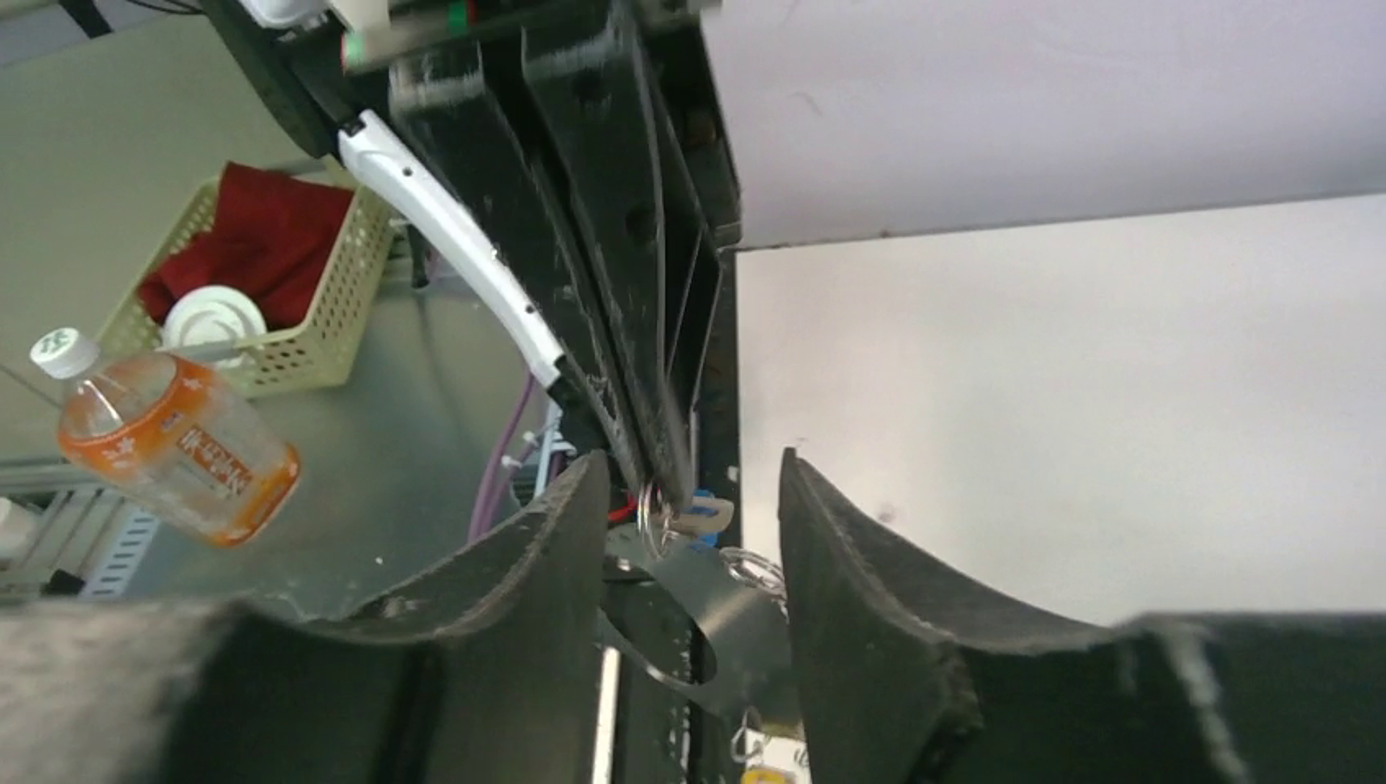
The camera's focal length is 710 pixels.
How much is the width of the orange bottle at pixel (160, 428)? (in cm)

9.7 cm

